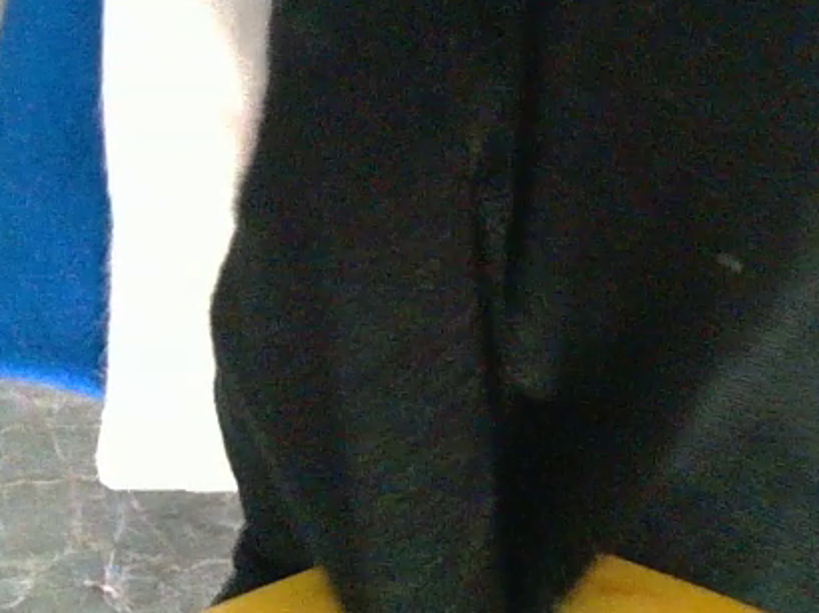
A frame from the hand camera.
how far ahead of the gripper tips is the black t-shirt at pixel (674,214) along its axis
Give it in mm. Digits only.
30
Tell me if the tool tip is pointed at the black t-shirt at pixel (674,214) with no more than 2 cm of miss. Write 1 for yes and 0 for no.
0
